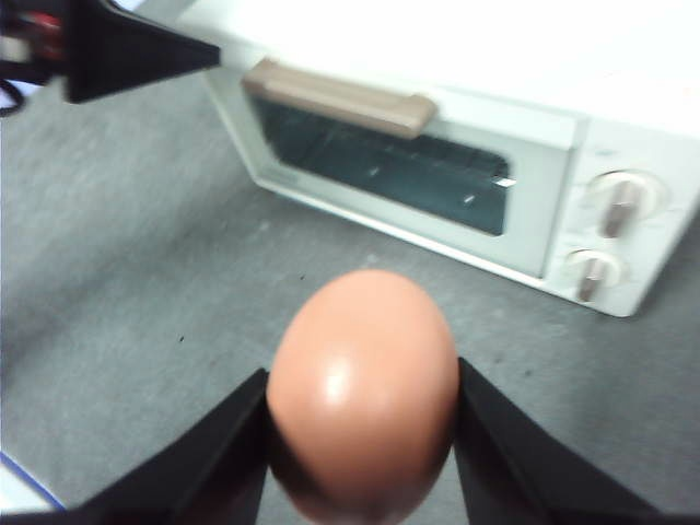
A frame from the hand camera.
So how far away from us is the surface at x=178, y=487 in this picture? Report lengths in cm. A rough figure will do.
7 cm

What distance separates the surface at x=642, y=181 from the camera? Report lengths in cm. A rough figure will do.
26 cm

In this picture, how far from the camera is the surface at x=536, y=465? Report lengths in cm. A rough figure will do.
8 cm

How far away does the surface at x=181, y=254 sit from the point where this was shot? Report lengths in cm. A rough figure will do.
51 cm

